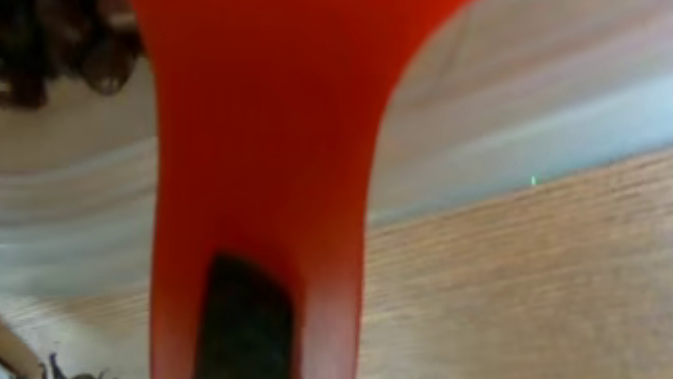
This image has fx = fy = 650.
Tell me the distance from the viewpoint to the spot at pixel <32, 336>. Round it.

22 cm

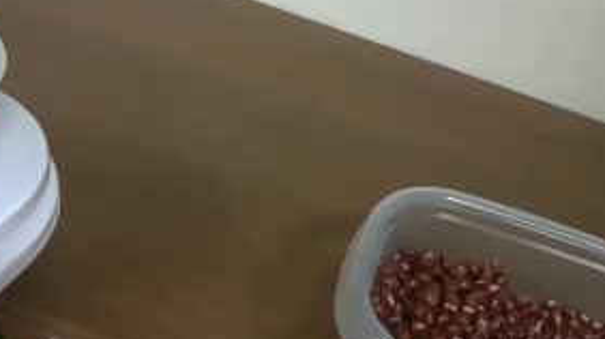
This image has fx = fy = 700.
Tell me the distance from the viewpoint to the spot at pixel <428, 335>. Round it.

26 cm

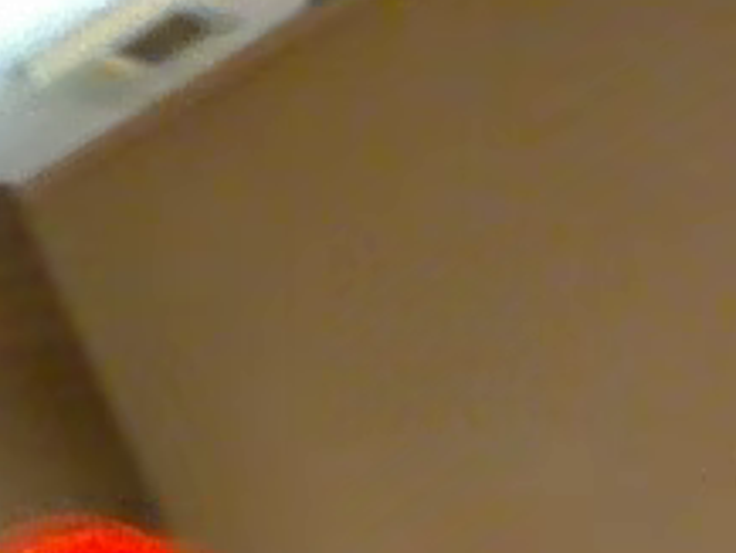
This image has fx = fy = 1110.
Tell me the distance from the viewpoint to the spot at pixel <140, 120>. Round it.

92 cm

